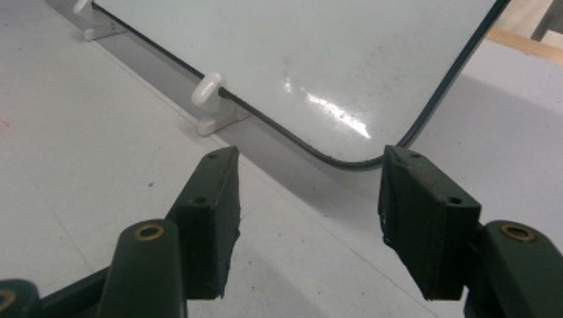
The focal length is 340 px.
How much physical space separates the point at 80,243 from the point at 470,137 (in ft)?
0.80

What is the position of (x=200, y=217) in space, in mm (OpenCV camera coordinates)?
(-17, 13, 73)

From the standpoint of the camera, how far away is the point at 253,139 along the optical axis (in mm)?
218

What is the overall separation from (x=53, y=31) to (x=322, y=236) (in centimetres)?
30.2

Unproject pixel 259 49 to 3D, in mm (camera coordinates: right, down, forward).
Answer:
(-13, -64, 196)

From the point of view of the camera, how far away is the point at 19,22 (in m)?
0.31

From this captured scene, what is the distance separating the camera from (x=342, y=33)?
0.18 metres

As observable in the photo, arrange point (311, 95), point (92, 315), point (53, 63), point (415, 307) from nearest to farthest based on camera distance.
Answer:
point (92, 315) < point (415, 307) < point (311, 95) < point (53, 63)

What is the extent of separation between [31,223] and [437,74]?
207 millimetres

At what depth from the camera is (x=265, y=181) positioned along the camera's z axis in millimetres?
194

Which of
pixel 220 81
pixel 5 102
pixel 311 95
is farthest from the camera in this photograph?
pixel 5 102

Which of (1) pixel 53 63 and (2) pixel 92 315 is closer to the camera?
(2) pixel 92 315

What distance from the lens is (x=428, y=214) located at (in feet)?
0.25

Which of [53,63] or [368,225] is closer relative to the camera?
[368,225]

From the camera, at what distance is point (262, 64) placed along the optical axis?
192 millimetres

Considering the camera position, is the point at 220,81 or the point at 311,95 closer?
the point at 311,95

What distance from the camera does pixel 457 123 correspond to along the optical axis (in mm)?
244

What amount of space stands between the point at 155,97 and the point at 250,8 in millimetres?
94

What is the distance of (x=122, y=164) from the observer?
196mm

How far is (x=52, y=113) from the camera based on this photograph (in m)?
0.22

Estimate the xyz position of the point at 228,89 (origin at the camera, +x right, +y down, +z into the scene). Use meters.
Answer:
(-0.031, -0.041, 0.198)

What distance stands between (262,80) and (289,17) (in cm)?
4.0

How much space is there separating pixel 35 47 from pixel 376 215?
30.3cm
